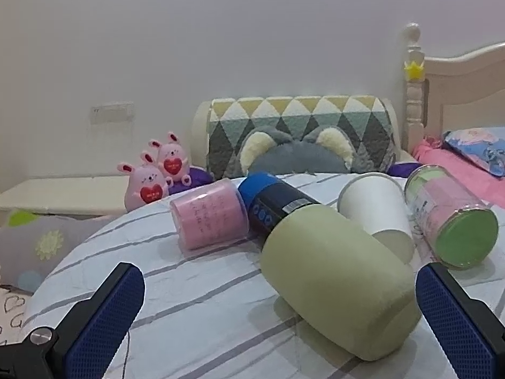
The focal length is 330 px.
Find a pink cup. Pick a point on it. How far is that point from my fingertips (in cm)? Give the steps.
Where the fingertips would meet: pixel (277, 255), depth ≈ 13.1 cm
Pink cup: pixel (209, 214), depth ≈ 32.3 cm
Forward = object depth - fingertip depth = 32.3 - 13.1 = 19.2 cm
Right of the fingertips ≈ -6.8 cm
Down from the fingertips ≈ 1.0 cm
Straight-line distance = √(forward² + right² + down²) = √(19.2² + (-6.8)² + 1.0²) = 20.4 cm
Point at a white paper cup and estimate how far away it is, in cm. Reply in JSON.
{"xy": [372, 197], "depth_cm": 29.6}
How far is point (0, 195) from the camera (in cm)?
118.1
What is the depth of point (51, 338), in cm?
6.1
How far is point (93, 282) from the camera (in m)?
0.26
